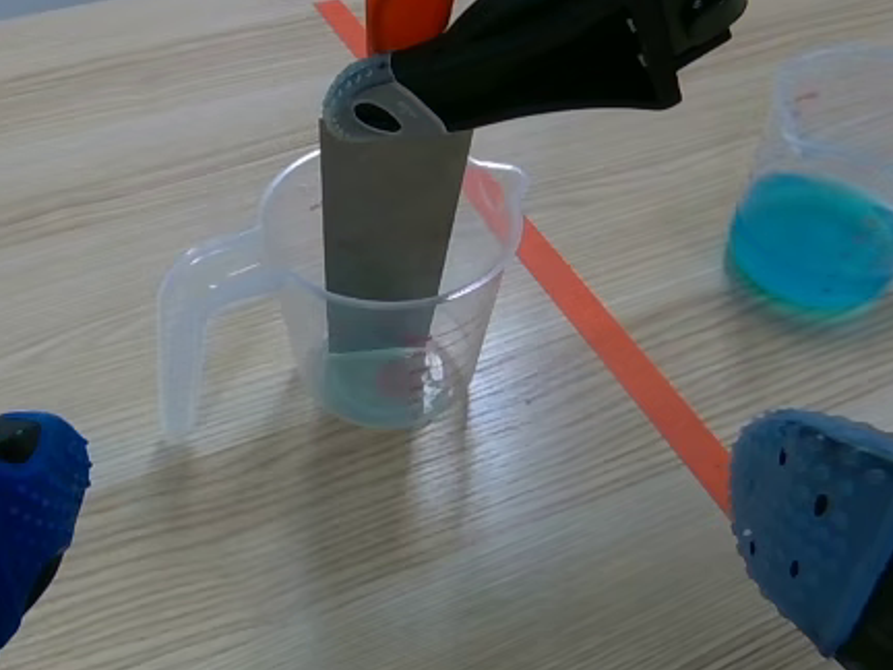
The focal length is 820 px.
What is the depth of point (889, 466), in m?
0.079
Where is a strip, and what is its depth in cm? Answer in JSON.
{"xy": [703, 453], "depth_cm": 33.7}
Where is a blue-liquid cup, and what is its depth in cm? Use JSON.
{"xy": [883, 139], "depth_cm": 37.6}
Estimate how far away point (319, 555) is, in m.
0.315
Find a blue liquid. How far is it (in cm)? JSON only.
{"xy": [819, 242], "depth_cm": 35.5}
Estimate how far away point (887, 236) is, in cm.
34.2
